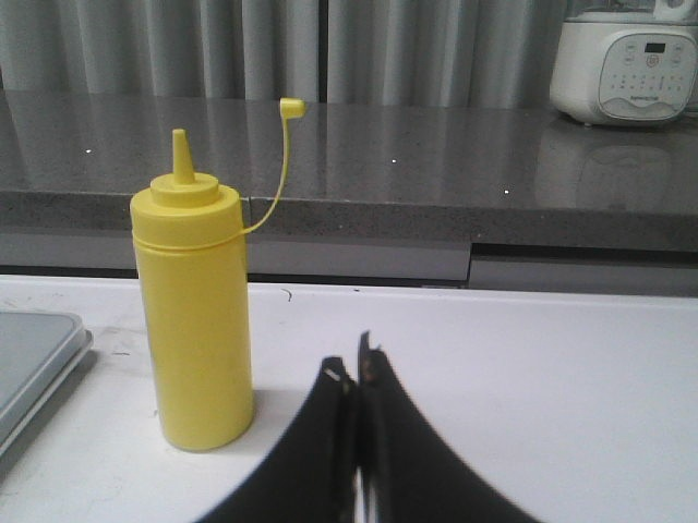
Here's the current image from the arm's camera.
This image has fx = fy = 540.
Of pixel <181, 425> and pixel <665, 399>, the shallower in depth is pixel <181, 425>.
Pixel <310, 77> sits 1094 millimetres from the camera.
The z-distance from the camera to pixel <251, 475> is 72 millimetres.
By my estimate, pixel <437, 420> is 387 millimetres from the camera.
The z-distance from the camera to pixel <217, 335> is 321 millimetres.
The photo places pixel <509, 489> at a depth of 333 millimetres.
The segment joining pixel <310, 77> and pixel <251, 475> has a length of 1092 millimetres.
